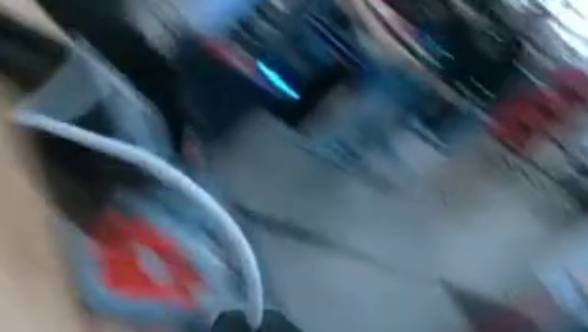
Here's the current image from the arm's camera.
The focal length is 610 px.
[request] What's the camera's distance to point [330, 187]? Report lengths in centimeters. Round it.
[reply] Depth: 363 centimeters.
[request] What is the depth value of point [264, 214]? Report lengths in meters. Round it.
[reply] 2.73 meters from the camera.
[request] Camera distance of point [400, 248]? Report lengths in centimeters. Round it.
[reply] Estimated at 382 centimeters.
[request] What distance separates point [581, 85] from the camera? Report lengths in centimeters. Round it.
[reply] About 386 centimeters from the camera.
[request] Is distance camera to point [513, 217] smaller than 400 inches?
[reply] yep
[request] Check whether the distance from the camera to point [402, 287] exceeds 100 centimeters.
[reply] yep
